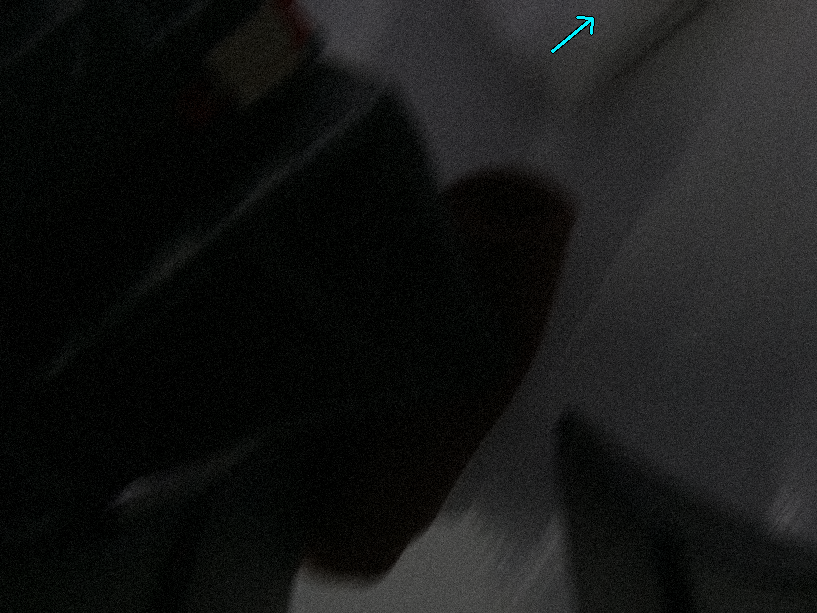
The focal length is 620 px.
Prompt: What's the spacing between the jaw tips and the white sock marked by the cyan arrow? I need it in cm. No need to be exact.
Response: Approx. 10 centimeters

